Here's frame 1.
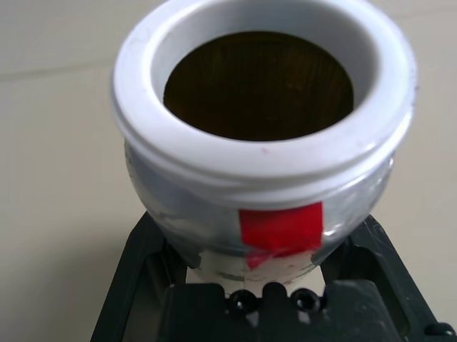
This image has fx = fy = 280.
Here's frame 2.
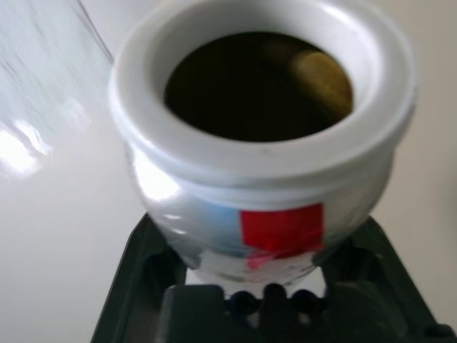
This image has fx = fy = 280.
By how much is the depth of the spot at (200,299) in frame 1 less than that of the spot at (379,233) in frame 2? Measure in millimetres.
23

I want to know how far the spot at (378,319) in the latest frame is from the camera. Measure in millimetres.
57

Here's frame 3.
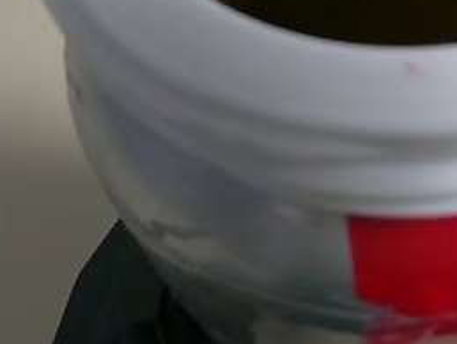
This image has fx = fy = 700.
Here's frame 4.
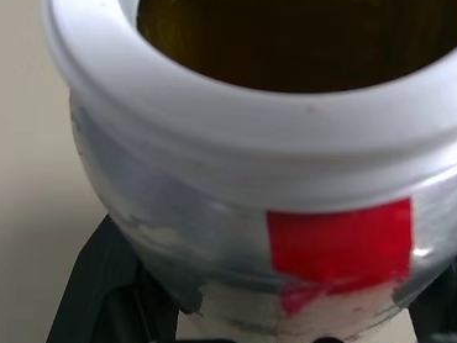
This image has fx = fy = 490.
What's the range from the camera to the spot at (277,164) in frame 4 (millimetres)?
47

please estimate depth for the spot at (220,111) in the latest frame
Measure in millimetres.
48

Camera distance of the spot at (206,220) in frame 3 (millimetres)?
57

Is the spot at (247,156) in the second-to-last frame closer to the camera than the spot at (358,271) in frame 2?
Yep

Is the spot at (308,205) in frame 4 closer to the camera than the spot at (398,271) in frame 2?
Yep

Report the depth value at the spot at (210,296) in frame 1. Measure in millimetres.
61

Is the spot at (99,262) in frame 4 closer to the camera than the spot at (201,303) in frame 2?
Nope

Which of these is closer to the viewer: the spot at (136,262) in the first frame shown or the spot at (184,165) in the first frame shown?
spot at (184,165) in the first frame shown

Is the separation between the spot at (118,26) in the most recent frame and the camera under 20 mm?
Nope

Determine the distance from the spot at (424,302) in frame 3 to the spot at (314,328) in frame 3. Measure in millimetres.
12

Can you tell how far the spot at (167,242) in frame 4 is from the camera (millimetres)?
61

